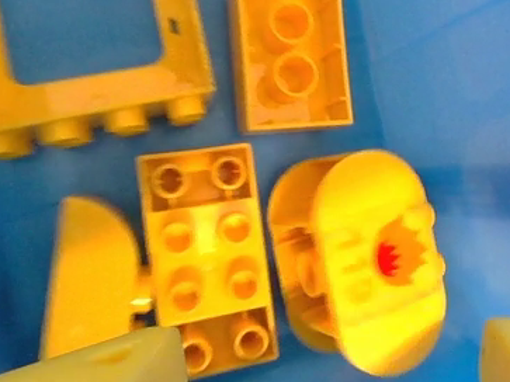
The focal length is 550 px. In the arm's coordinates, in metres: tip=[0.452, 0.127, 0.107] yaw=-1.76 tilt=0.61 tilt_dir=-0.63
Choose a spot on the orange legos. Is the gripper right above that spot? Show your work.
Orange legos: at (205, 253)
Where the gripper would land: (265, 290)
Error right in the image ≈ -0.016 m
Error up in the image ≈ 0.011 m
Image right, in the arm's axes = (cos(yaw), sin(yaw)) = (cos(-1.76), sin(-1.76)) = (-0.188, -0.982)
Image up, in the arm's axes = (-sin(yaw), cos(yaw)) = (0.982, -0.188)
Move = error right × image right + error up × image up = -0.016 × (-0.188, -0.982) + 0.011 × (0.982, -0.188) = (0.014, 0.014) m
Target = tip + move = (0.452, 0.127) + (0.014, 0.014) = (0.466, 0.141) m
Length of the move = √(0.014² + 0.014²) = 0.01980 m
Lined up (within 0.02 m)? 0.01980 < 0.02, so yes
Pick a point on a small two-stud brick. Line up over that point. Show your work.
Small two-stud brick: at (285, 47)
Where the gripper would land: (265, 290)
Error right in the image ≈ 0.007 m
Error up in the image ≈ 0.071 m
Image right, in the arm's axes = (cos(yaw), sin(yaw)) = (cos(-1.76), sin(-1.76)) = (-0.188, -0.982)
Image up, in the arm's axes = (-sin(yaw), cos(yaw)) = (0.982, -0.188)
Move = error right × image right + error up × image up = 0.007 × (-0.188, -0.982) + 0.071 × (0.982, -0.188) = (0.068, -0.020) m
Target = tip + move = (0.452, 0.127) + (0.068, -0.020) = (0.520, 0.107) m
Length of the move = √(0.068² + (-0.020)²) = 0.071 m
Lined up before moving (within 0.02 m)? 0.071 ≥ 0.02, so no
